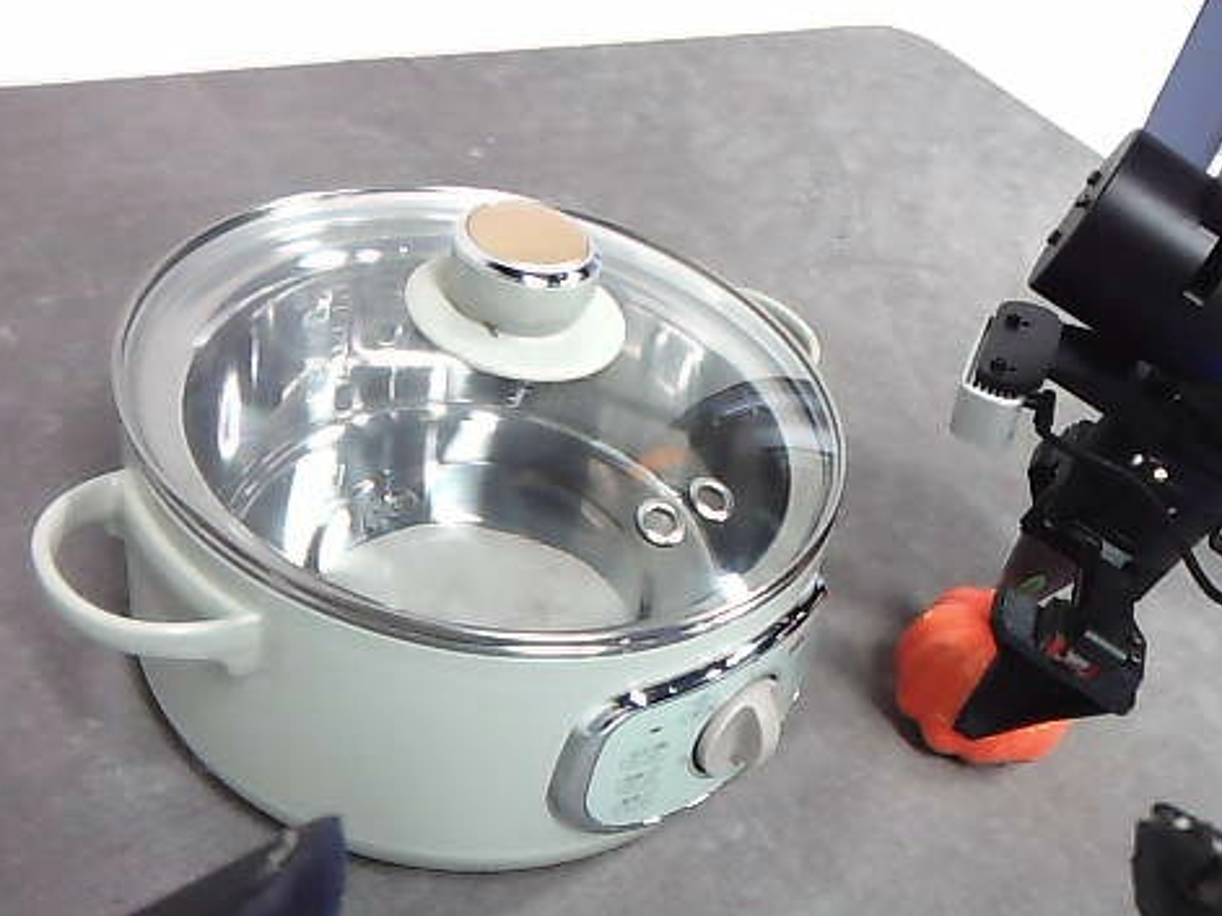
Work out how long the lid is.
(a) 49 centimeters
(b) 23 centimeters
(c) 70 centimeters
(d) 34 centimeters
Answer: b
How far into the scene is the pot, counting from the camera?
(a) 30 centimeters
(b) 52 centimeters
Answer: b
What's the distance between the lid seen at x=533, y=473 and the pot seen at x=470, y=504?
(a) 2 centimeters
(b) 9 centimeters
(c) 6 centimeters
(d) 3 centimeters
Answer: d
